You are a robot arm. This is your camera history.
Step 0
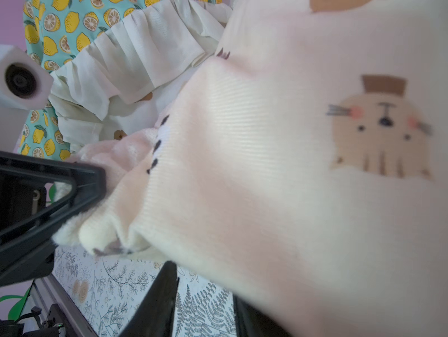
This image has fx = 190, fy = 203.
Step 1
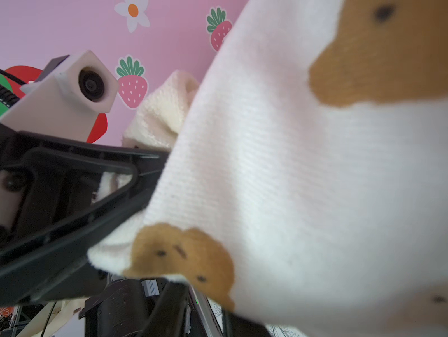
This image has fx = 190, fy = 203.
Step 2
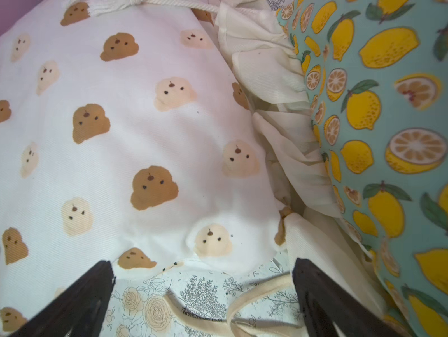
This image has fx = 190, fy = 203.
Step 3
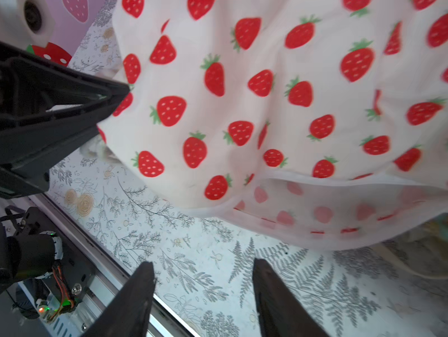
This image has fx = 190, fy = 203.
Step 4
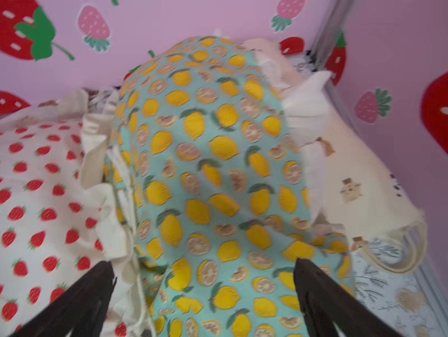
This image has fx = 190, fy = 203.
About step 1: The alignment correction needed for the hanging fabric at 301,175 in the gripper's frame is 0.03 meters right and 0.06 meters up.
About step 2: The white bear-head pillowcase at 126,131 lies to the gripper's left.
